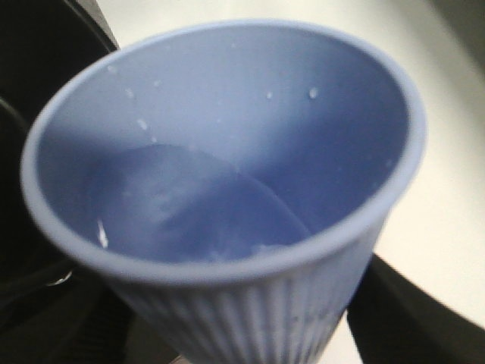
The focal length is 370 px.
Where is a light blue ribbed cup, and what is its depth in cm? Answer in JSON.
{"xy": [250, 311], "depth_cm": 6.3}
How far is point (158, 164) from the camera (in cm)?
11.6
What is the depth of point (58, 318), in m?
0.076
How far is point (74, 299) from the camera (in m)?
0.084
